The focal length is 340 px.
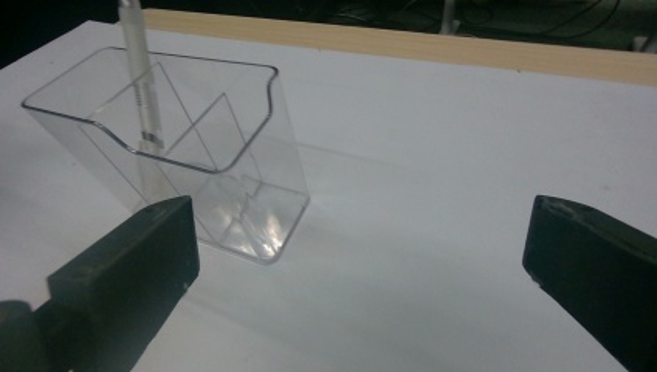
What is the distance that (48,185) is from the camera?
287mm

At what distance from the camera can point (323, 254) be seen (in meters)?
0.21

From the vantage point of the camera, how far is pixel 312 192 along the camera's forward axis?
0.796ft

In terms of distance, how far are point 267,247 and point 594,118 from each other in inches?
10.26

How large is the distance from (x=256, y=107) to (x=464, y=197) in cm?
14.5

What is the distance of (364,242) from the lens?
211mm

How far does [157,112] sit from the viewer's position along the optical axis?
0.672 feet

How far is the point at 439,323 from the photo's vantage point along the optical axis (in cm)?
17.5

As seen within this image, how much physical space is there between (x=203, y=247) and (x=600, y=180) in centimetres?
26.5

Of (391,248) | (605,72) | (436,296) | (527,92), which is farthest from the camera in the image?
(605,72)

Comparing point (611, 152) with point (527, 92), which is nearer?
point (611, 152)

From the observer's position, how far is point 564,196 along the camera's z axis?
0.21 m

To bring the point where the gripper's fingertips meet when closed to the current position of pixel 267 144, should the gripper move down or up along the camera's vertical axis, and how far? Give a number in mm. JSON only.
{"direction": "up", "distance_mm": 27}

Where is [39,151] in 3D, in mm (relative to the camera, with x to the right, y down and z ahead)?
(-278, -33, 322)

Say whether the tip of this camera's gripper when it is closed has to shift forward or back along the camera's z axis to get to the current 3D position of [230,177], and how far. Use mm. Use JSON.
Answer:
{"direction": "forward", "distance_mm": 33}

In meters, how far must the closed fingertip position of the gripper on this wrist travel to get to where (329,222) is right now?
0.11

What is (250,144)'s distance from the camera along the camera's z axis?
0.15 meters

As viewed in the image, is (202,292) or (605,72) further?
(605,72)

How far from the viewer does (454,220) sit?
8.38 inches

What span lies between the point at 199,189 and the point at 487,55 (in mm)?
341

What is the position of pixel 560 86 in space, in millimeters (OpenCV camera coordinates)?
(197, -84, 283)

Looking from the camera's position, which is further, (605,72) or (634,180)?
(605,72)

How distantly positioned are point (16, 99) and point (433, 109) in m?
0.47

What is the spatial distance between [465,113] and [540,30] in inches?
62.84

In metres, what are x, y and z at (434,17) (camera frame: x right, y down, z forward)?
(0.534, -0.839, 1.675)

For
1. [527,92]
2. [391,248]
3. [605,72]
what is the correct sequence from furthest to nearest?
[605,72]
[527,92]
[391,248]

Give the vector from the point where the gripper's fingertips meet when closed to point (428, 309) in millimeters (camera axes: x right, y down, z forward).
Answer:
(45, 60, 68)
